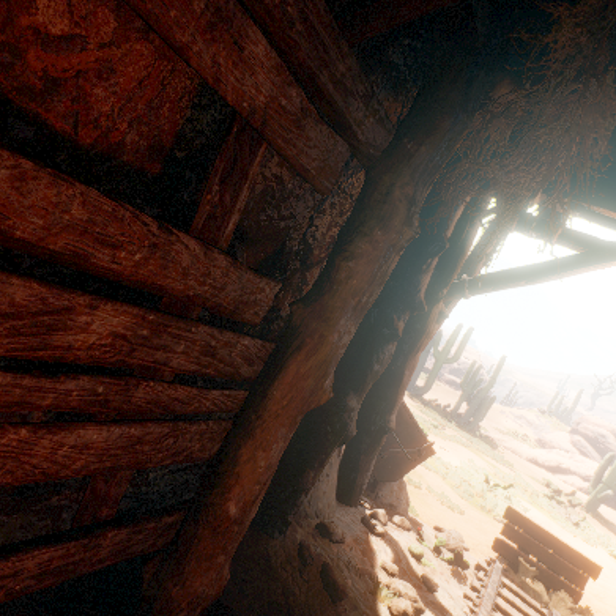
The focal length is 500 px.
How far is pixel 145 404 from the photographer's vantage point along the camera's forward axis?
2049 millimetres

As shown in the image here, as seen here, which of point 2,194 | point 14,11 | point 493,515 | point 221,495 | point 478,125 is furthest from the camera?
point 493,515

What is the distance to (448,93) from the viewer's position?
258cm

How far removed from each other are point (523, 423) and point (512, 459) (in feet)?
42.8

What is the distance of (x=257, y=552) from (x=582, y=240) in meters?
5.17

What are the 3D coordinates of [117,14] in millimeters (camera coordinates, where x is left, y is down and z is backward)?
(593, -912, -1442)

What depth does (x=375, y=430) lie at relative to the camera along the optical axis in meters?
6.02

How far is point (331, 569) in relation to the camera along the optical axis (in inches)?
184

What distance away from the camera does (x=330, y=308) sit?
102 inches

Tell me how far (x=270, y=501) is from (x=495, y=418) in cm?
3356

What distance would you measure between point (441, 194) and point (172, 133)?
1.86 metres

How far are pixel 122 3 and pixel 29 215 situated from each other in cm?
74

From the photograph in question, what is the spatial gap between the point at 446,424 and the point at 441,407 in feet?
22.3

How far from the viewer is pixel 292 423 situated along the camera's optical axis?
8.92 ft

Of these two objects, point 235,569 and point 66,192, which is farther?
point 235,569

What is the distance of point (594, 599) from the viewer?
420 inches

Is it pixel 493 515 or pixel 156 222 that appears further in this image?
pixel 493 515

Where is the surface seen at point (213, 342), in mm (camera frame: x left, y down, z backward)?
(429, 150, -2228)

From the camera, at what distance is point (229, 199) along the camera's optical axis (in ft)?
6.46

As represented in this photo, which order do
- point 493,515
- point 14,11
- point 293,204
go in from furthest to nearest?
1. point 493,515
2. point 293,204
3. point 14,11

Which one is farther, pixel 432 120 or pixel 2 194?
pixel 432 120

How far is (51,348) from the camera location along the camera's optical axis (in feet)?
4.95

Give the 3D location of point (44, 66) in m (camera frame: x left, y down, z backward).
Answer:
(0.79, -0.73, -1.39)
